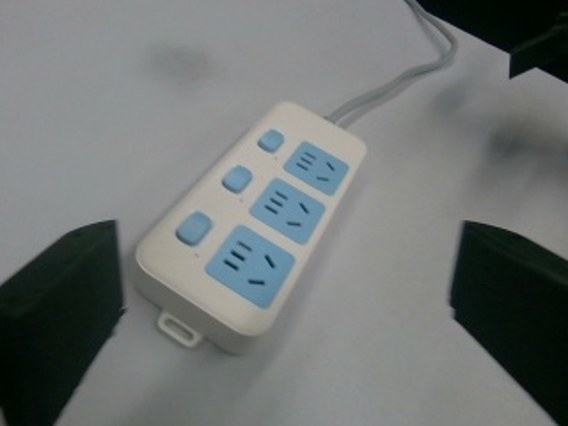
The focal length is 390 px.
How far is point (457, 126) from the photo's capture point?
14.73 inches

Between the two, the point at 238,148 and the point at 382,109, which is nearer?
the point at 238,148

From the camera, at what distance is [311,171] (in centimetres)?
23.6

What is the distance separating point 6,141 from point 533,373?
270 millimetres

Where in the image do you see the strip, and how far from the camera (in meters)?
(254, 228), 0.199 meters

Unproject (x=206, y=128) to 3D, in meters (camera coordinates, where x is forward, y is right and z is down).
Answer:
(0.277, -0.056, -0.061)

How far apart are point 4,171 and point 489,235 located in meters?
0.240

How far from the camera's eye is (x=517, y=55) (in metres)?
0.323

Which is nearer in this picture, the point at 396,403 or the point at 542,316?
the point at 542,316

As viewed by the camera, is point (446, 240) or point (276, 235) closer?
point (276, 235)

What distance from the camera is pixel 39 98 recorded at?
0.248 m

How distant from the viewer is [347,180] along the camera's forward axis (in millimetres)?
241

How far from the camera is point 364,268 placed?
0.241m

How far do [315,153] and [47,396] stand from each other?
20.7 cm

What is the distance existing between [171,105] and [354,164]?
0.140 m

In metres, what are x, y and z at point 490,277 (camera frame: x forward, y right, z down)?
(0.082, 0.042, 0.013)

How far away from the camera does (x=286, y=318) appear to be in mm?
206

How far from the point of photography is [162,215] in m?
0.222
